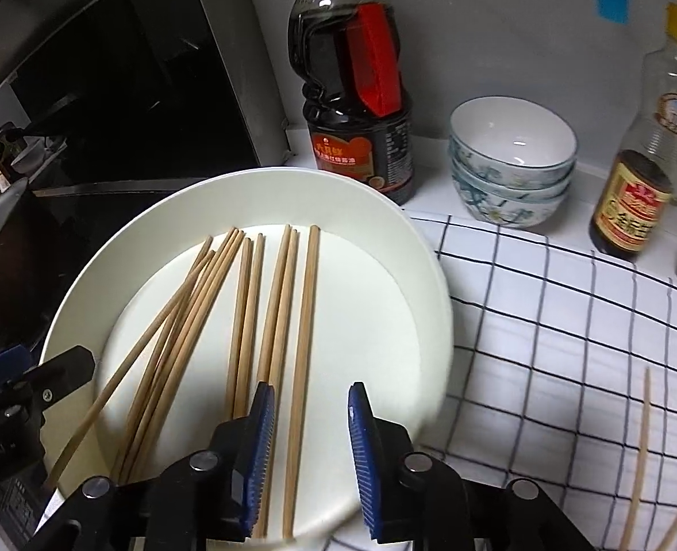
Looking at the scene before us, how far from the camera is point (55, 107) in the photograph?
0.383m

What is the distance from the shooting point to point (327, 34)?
0.754 feet

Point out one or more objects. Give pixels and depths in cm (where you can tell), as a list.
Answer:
- plate [400,244]: 23.6 cm
- smaller sauce bottle [642,169]
- soy sauce bottle [354,89]: 26.8 cm
- white checked cloth [567,354]: 22.9 cm

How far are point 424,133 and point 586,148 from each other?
0.187m

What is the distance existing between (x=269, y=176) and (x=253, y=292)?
0.098m

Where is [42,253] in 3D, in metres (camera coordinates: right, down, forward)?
(-0.285, -0.031, 0.255)

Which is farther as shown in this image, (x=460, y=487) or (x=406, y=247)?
(x=406, y=247)

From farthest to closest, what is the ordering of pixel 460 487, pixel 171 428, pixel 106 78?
1. pixel 106 78
2. pixel 171 428
3. pixel 460 487

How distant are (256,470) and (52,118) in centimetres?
65.1

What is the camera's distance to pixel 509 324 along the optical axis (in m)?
0.252

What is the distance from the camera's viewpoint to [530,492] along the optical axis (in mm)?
60

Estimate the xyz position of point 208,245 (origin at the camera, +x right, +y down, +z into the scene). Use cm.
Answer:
(-12.0, -2.9, 31.5)

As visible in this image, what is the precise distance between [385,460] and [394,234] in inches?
7.05

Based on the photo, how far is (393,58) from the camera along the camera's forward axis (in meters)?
0.237

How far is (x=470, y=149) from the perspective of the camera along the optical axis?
0.252m

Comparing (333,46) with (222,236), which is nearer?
(333,46)

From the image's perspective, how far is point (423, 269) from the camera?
209 mm

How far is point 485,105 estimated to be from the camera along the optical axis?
288 millimetres
